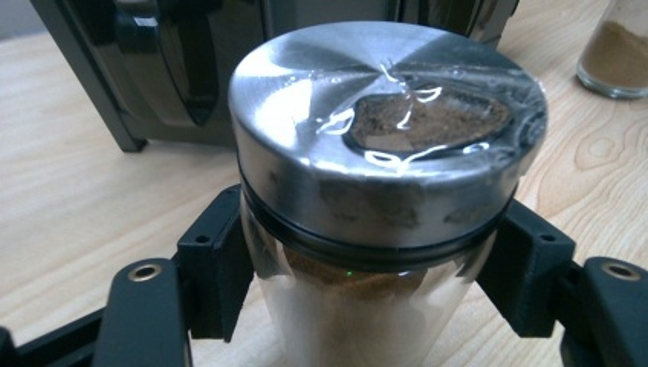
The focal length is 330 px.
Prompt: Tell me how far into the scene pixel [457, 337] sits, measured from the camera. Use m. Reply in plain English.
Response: Depth: 0.106 meters.

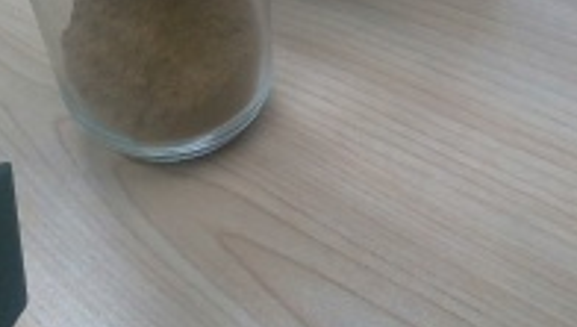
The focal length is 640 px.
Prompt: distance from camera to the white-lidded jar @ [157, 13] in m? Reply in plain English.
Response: Roughly 0.129 meters from the viewpoint.

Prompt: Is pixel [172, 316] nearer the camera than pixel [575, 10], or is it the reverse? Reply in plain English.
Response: Pixel [172, 316].

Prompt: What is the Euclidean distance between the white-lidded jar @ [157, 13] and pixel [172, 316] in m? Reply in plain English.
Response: Roughly 0.064 meters.

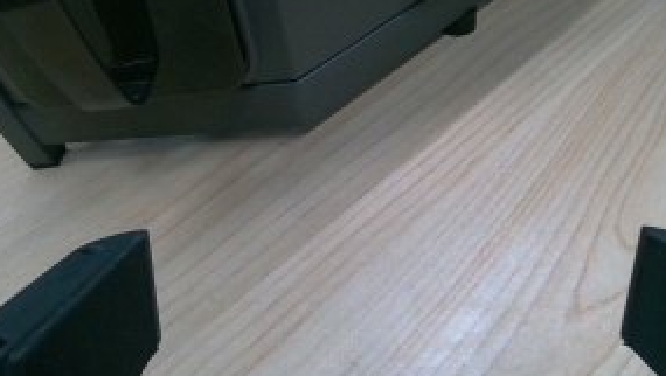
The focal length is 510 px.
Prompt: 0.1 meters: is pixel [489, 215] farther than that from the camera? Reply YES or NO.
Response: YES

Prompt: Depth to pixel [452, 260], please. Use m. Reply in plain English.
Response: Around 0.127 meters.

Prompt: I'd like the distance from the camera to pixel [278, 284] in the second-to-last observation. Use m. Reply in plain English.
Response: Estimated at 0.142 meters.

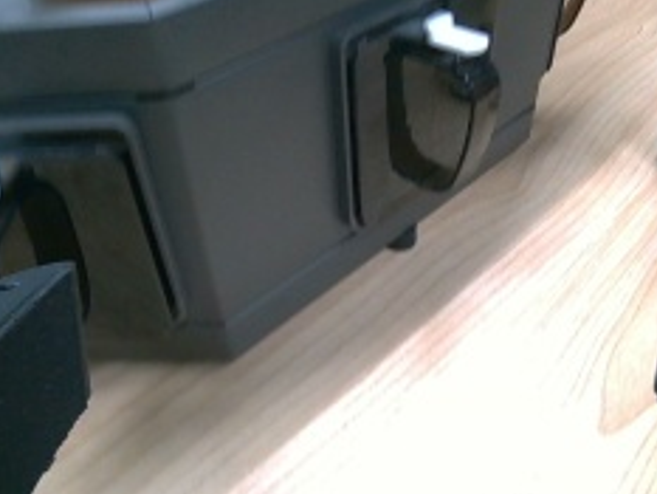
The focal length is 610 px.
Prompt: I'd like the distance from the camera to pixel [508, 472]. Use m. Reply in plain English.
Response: I'd say 0.164 meters.

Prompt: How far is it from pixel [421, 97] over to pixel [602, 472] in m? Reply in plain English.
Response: It's about 0.114 meters.

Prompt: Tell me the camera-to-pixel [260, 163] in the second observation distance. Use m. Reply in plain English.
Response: 0.168 meters or so.

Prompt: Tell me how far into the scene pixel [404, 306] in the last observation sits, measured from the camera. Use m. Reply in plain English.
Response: 0.214 meters, roughly.

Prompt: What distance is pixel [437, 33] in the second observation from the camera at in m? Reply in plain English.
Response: Close to 0.206 meters.

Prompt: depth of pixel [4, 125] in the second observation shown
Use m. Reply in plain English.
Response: Somewhere near 0.178 meters.

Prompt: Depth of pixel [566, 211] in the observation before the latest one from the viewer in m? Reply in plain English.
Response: Its depth is about 0.134 meters.

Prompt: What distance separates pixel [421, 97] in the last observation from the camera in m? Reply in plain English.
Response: Roughly 0.180 meters.

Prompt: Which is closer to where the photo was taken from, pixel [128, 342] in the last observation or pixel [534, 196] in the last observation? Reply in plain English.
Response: Pixel [128, 342] in the last observation sits closer.

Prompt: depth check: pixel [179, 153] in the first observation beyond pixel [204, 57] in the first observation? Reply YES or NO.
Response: YES

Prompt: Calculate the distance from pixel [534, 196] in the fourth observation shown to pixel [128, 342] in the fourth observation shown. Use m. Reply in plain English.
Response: Somewhere around 0.173 meters.

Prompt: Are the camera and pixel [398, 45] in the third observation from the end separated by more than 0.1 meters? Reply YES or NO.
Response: YES

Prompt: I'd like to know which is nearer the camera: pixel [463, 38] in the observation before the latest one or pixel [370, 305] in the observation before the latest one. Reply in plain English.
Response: The closer one is pixel [370, 305] in the observation before the latest one.

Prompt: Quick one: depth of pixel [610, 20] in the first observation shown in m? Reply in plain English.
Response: 0.195 meters.

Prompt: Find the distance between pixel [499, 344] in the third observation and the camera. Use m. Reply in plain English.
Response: It's roughly 0.110 meters from the lens.

